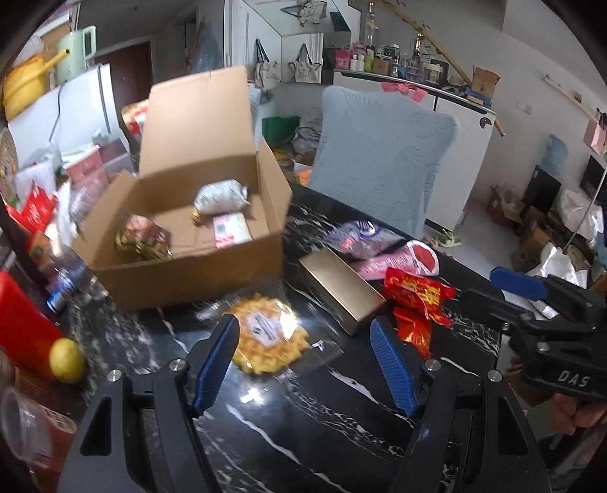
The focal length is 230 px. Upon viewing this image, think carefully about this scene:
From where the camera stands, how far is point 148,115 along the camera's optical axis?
1.110ft

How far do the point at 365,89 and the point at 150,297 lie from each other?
1672mm

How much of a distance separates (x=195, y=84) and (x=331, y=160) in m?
0.47

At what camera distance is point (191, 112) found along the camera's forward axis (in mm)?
358

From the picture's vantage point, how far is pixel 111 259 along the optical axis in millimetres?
231

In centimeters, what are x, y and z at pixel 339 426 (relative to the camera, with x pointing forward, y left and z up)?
(17.3, -3.4, -15.7)

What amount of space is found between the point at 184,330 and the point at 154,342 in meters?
0.04

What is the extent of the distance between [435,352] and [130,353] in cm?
36.1

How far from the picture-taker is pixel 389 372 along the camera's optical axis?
8.5cm

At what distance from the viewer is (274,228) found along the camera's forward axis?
283 mm

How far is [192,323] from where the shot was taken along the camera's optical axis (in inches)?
9.65

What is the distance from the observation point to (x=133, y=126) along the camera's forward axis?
1.097ft

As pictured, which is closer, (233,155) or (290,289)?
(290,289)

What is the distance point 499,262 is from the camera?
1339mm

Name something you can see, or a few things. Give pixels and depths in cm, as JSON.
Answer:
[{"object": "yellow round snack", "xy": [265, 334], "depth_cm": 21.1}, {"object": "table", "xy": [303, 417], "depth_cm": 18.0}]

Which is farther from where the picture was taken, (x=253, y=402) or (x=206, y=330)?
(x=206, y=330)

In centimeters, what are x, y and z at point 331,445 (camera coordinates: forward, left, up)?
(15.9, -2.6, -17.2)

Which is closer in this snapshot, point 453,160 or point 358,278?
point 358,278
